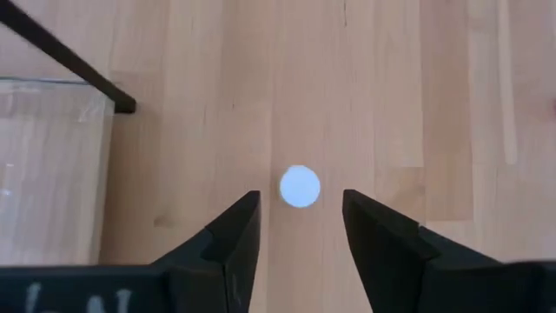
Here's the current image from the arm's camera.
**Question:** How far forward, along the gripper's axis, is the white-capped bottle from the tips of the jaws, in centimetres? No need to be exact. Reply in plain English.
**Answer:** Something like 7 cm.

